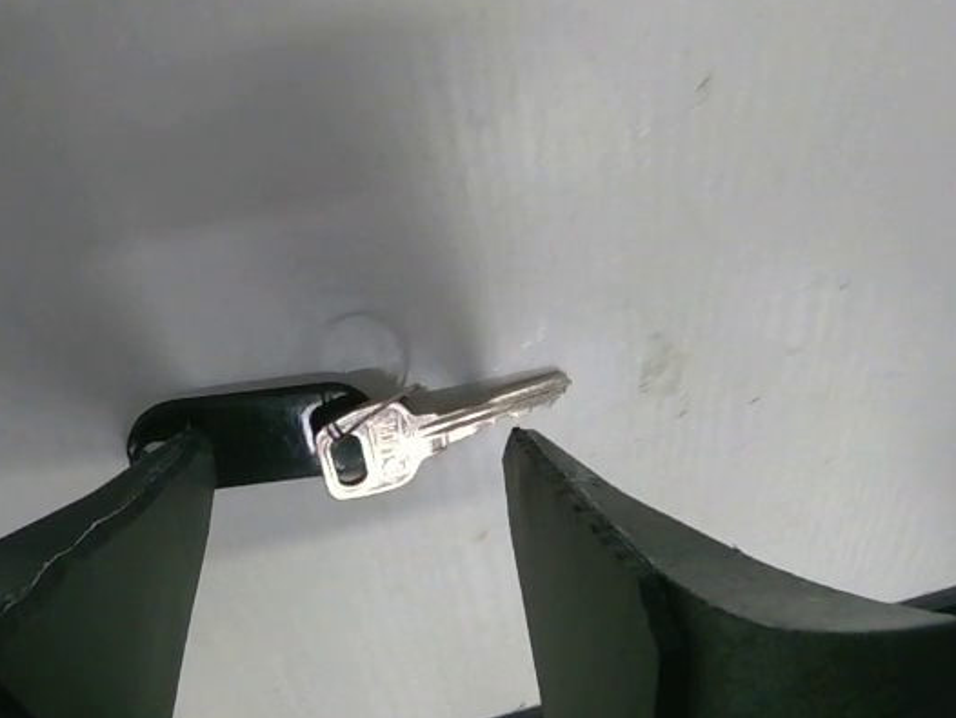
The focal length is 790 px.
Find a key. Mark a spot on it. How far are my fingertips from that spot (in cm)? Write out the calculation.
Where the fingertips would meet: at (362, 447), depth ≈ 14.9 cm
Key: at (373, 446), depth ≈ 15.3 cm
Forward = object depth − fingertip depth = 15.3 − 14.9 = 0.4 cm
Right of the fingertips ≈ 0.2 cm
Down from the fingertips ≈ 0.0 cm
Total distance = √(forward² + right² + down²) = √(0.4² + 0.2² + 0.0²) = 0.4 cm
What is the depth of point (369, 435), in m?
0.152
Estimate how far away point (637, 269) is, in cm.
14.9
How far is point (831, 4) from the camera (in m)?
0.126
